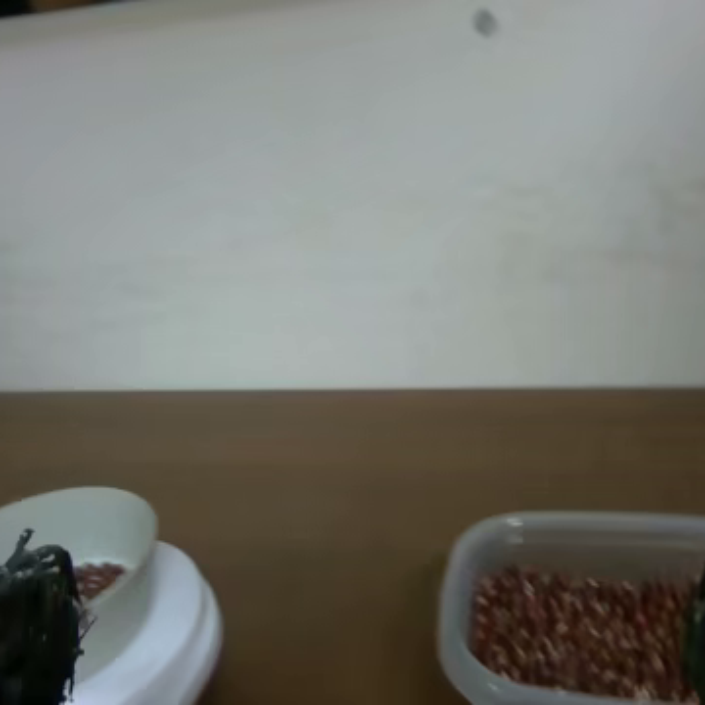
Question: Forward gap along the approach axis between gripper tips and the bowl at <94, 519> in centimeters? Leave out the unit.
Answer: 22.0

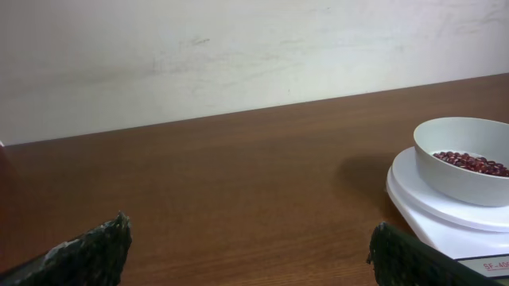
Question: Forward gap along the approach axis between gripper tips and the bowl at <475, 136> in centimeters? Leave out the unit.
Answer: 21.2

